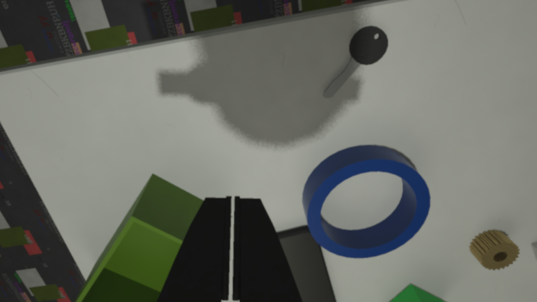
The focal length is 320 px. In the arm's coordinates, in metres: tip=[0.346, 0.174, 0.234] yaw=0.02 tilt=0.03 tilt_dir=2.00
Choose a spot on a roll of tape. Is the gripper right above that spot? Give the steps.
Roll of tape: at (376, 233)
Where the gripper would land: (238, 95)
Offset right in the image ≈ 0.126 m
Offset up in the image ≈ -0.119 m
Image right, in the arm's axes = (cos(yaw), sin(yaw)) = (cos(0.02), sin(0.02)) = (1.000, 0.020)
Image up, in the arm's axes = (-sin(yaw), cos(yaw)) = (-0.020, 1.000)
Move = offset right × image right + offset up × image up = 0.126 × (1.000, 0.020) + (-0.119) × (-0.020, 1.000) = (0.128, -0.116) m
Target = tip + move = (0.346, 0.174) + (0.128, -0.116) = (0.474, 0.058) m
Length of the move = √(0.128² + (-0.116)²) = 0.173 m
Lined up (within 0.02 m)? 0.173 ≥ 0.02, so no
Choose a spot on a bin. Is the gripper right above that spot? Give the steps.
Bin: at (142, 247)
Where the gripper would land: (238, 95)
Offset right in the image ≈ -0.085 m
Offset up in the image ≈ -0.147 m
Image right, in the arm's axes = (cos(yaw), sin(yaw)) = (cos(0.02), sin(0.02)) = (1.000, 0.020)
Image up, in the arm's axes = (-sin(yaw), cos(yaw)) = (-0.020, 1.000)
Move = offset right × image right + offset up × image up = -0.085 × (1.000, 0.020) + (-0.147) × (-0.020, 1.000) = (-0.082, -0.149) m
Target = tip + move = (0.346, 0.174) + (-0.082, -0.149) = (0.264, 0.025) m
Length of the move = √((-0.082)² + (-0.149)²) = 0.170 m
Lined up (within 0.02 m)? 0.170 ≥ 0.02, so no
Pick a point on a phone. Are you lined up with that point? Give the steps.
Phone: at (307, 266)
Where the gripper would land: (238, 95)
Offset right in the image ≈ 0.070 m
Offset up in the image ≈ -0.162 m
Image right, in the arm's axes = (cos(yaw), sin(yaw)) = (cos(0.02), sin(0.02)) = (1.000, 0.020)
Image up, in the arm's axes = (-sin(yaw), cos(yaw)) = (-0.020, 1.000)
Move = offset right × image right + offset up × image up = 0.070 × (1.000, 0.020) + (-0.162) × (-0.020, 1.000) = (0.073, -0.161) m
Target = tip + move = (0.346, 0.174) + (0.073, -0.161) = (0.419, 0.013) m
Length of the move = √(0.073² + (-0.161)²) = 0.177 m
Lined up (within 0.02 m)? 0.177 ≥ 0.02, so no
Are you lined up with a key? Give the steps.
Key: at (360, 55)
Where the gripper would land: (238, 95)
Offset right in the image ≈ 0.086 m
Offset up in the image ≈ 0.033 m
Image right, in the arm's axes = (cos(yaw), sin(yaw)) = (cos(0.02), sin(0.02)) = (1.000, 0.020)
Image up, in the arm's axes = (-sin(yaw), cos(yaw)) = (-0.020, 1.000)
Move = offset right × image right + offset up × image up = 0.086 × (1.000, 0.020) + 0.033 × (-0.020, 1.000) = (0.085, 0.035) m
Target = tip + move = (0.346, 0.174) + (0.085, 0.035) = (0.431, 0.209) m
Length of the move = √(0.085² + 0.035²) = 0.092 m
Lined up (within 0.02 m)? 0.092 ≥ 0.02, so no
